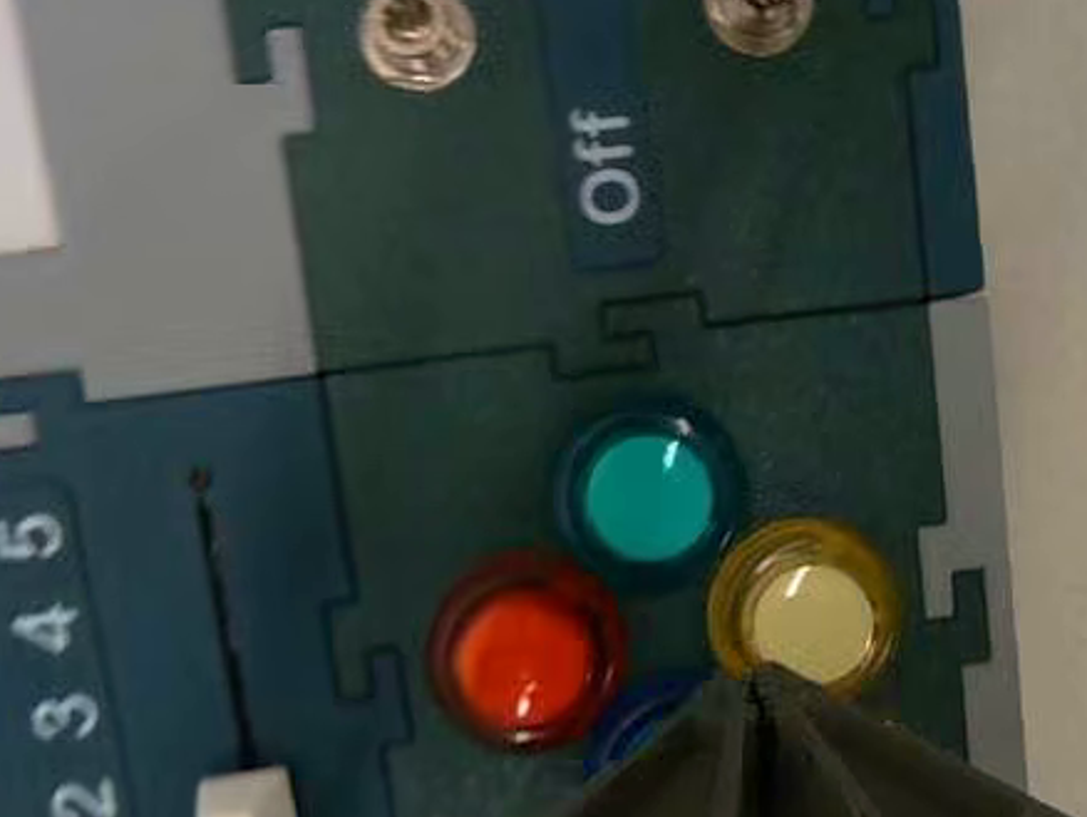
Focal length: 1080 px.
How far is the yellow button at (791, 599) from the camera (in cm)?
18.0
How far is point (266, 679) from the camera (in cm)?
17.8
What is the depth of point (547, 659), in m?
0.173
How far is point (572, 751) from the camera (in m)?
0.184
